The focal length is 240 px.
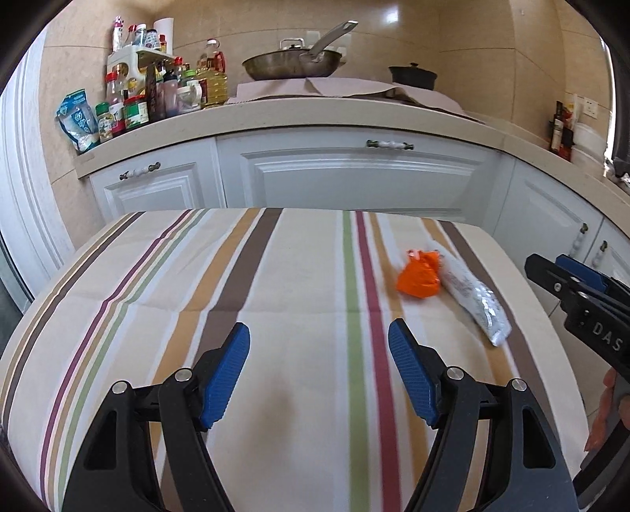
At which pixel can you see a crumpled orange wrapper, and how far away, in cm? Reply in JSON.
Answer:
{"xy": [419, 275], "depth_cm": 20.9}

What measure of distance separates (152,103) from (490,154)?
3.103 feet

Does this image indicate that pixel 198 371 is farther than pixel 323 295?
No

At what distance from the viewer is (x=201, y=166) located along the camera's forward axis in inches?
17.97

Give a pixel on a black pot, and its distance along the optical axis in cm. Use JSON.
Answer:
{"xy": [414, 75], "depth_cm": 58.9}

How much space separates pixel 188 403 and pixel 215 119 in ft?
1.658

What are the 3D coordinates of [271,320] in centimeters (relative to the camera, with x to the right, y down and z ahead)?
(-4.1, 4.9, 20.6)

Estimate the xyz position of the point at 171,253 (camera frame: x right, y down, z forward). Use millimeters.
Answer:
(-202, -15, 288)

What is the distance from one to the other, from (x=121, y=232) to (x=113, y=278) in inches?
6.25

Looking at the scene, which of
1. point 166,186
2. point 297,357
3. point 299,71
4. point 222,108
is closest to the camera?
point 297,357

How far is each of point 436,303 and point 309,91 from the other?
0.564 meters

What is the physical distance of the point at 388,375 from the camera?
163mm

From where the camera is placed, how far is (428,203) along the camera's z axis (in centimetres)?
62.2

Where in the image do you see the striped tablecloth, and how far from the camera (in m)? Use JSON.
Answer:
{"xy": [276, 284], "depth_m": 0.243}

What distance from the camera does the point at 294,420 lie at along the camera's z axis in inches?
5.40

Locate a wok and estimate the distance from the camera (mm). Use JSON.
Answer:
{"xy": [291, 65], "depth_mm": 497}

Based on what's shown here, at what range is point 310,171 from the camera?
523 millimetres

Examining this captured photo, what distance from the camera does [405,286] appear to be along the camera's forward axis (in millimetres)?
218

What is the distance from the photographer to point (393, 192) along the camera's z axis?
0.587m

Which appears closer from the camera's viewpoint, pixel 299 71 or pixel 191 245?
pixel 191 245

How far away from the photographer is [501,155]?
536mm
